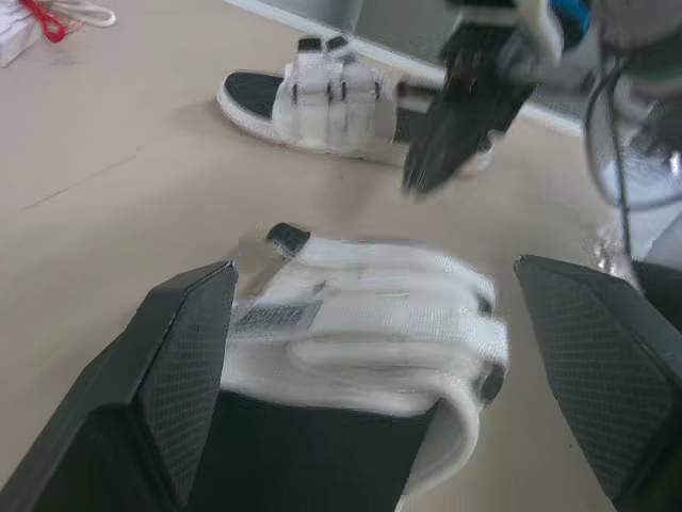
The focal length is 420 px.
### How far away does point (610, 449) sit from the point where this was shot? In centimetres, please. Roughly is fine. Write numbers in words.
seven centimetres

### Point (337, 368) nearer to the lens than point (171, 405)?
no

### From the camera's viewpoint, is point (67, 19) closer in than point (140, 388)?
no

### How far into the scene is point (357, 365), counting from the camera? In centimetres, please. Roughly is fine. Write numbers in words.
fourteen centimetres

